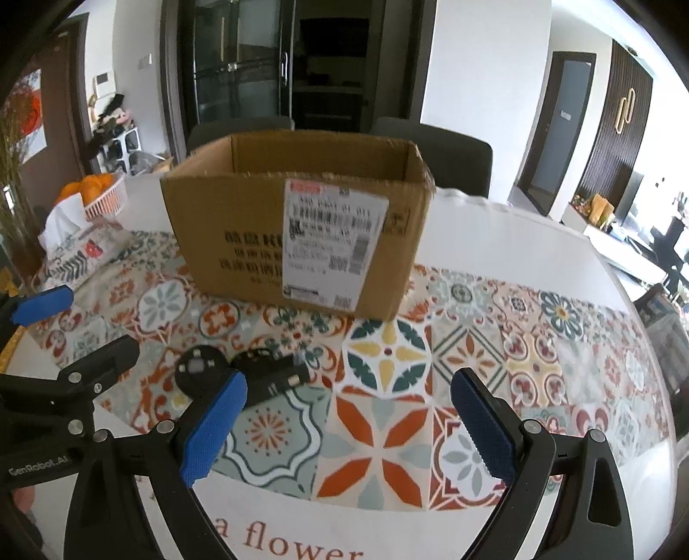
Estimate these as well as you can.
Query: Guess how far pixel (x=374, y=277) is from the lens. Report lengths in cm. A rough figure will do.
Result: 24cm
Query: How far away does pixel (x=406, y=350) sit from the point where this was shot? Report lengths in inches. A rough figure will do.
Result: 10in
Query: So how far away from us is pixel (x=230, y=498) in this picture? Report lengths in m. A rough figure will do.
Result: 0.15m
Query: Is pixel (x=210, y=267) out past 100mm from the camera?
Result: yes
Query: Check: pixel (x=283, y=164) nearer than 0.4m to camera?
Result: yes
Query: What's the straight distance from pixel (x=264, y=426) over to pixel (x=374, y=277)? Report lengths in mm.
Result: 164mm
